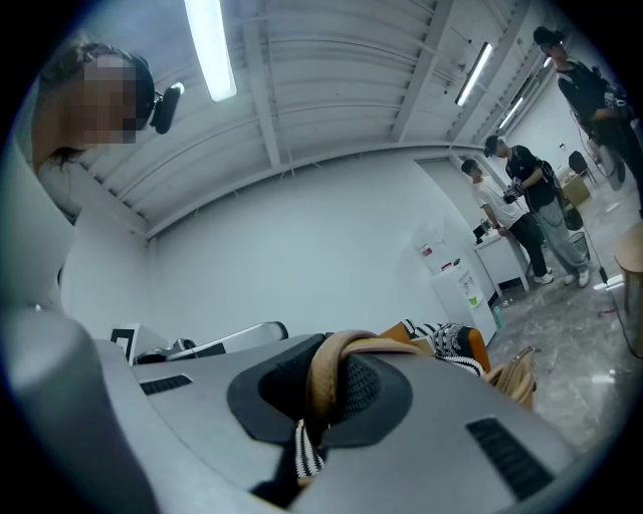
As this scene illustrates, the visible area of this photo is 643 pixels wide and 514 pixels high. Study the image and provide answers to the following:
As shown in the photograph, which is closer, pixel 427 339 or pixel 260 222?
pixel 427 339

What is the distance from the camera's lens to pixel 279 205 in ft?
5.22

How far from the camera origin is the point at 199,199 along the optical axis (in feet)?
4.44

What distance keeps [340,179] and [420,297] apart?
1.65 m

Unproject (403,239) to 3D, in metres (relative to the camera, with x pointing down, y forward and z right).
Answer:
(-0.226, 1.525, 0.860)

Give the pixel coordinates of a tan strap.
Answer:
(327, 377)

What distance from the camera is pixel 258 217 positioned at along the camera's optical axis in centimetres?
153.1

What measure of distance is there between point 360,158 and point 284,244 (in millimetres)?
1702

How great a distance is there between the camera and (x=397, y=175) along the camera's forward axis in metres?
1.87

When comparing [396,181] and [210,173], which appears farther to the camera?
[396,181]

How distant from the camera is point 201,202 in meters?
1.39

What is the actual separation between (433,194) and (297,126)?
2.00 m

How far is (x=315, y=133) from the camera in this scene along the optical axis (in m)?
1.49

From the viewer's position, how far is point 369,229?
5.053 feet

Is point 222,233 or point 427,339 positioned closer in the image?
point 427,339

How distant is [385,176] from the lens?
6.035 feet

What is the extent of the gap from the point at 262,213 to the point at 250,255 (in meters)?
0.50

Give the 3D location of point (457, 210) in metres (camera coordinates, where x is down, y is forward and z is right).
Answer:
(-0.743, 1.753, 1.980)
